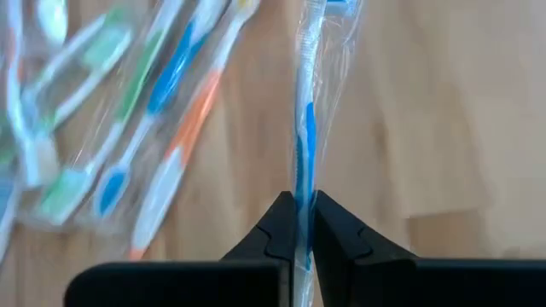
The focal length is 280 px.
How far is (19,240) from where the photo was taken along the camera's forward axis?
16.4 centimetres

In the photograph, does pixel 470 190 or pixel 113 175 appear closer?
pixel 470 190

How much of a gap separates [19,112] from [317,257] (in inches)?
7.93

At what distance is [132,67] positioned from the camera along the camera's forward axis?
172 mm

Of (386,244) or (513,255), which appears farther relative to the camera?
(513,255)

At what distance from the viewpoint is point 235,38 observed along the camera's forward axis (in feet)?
0.555

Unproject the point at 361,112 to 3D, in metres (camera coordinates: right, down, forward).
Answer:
(0.046, -0.023, 0.154)

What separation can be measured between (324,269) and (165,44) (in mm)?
163

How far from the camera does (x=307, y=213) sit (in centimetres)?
9.3

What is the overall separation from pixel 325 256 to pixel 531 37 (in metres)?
0.174

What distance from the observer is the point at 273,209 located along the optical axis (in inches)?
3.41

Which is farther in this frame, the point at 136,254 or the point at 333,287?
the point at 136,254

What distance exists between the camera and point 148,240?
0.510ft

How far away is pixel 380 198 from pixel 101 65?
0.188 metres

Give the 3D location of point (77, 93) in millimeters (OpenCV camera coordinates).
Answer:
(-127, -38, 172)

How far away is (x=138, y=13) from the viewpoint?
0.180m

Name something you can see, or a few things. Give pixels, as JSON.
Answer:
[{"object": "wrapped blue toothbrush", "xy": [304, 137]}]

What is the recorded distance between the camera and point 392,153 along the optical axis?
0.149 metres
